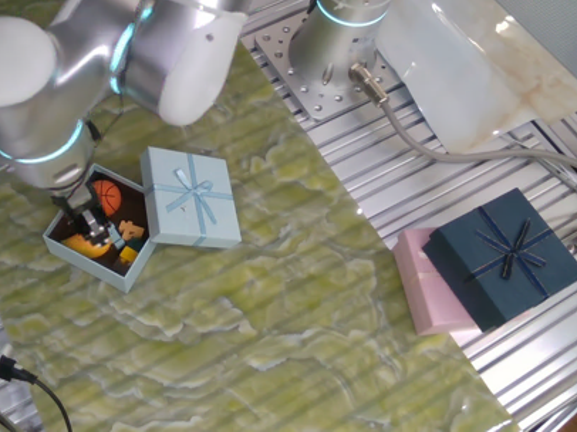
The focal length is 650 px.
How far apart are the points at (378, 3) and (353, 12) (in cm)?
4.1
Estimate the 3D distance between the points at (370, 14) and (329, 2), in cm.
7.0
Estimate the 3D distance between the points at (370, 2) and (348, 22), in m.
0.05
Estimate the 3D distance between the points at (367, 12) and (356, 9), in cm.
2.1
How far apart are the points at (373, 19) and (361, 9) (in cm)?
4.1
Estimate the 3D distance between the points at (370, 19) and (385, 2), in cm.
3.7
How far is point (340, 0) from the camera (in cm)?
104.8
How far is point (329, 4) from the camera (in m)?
1.07
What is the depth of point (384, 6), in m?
1.06
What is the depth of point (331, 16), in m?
1.09
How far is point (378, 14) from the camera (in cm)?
107.5
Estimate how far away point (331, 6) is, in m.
1.07
